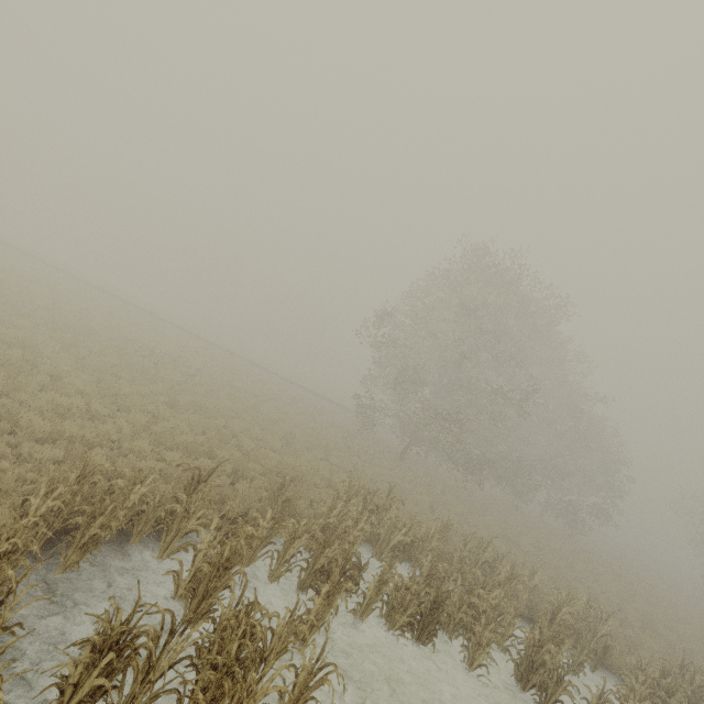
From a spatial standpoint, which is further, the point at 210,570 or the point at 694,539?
the point at 694,539

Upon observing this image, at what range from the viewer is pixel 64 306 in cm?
2158

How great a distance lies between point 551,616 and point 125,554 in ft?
37.3

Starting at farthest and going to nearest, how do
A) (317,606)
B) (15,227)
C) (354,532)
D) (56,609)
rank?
1. (15,227)
2. (354,532)
3. (317,606)
4. (56,609)

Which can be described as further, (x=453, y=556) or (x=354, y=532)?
(x=453, y=556)

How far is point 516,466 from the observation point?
27.5 metres

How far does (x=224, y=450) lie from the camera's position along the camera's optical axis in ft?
38.8

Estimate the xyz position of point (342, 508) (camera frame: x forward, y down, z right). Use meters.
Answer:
(10.66, 4.75, -0.28)

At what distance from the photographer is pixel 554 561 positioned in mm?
20688

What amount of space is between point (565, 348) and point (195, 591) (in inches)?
1332

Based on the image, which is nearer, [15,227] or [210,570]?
[210,570]

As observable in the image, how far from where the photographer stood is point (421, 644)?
8.09m

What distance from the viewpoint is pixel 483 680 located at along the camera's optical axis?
8.63 metres

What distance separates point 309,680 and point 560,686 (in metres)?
6.68

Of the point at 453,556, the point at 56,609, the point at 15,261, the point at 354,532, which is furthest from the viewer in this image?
the point at 15,261

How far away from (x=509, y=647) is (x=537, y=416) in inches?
944

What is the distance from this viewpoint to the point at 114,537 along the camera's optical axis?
6.66m

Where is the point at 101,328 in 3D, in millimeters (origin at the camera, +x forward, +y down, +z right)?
(20828, -1399, -14807)

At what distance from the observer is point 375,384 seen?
31688 mm

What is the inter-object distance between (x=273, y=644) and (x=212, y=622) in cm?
128

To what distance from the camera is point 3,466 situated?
6547mm
